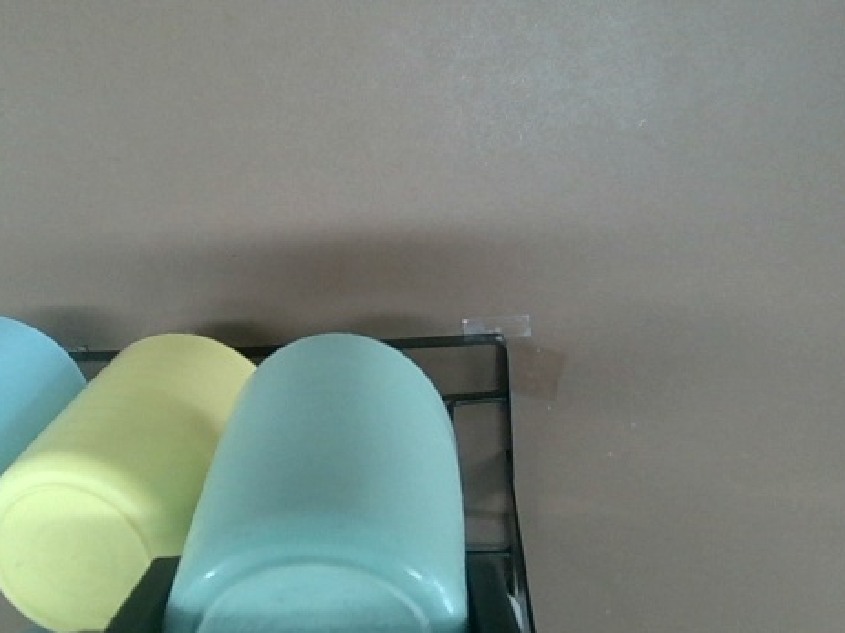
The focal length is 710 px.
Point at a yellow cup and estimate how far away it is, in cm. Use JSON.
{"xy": [99, 498], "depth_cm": 17.8}
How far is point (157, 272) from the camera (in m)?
0.329
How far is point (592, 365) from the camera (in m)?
0.320
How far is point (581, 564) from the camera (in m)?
0.345
